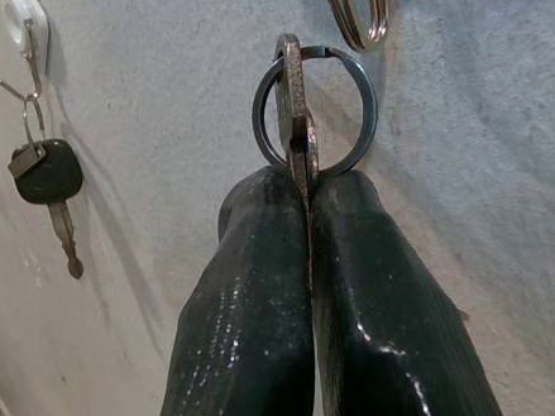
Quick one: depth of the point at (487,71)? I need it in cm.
9cm.
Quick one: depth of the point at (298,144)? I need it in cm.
11cm.
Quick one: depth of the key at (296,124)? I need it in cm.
10cm.
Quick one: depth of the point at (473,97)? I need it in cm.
9cm.
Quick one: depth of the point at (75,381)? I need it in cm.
49cm.
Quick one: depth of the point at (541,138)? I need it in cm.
9cm.
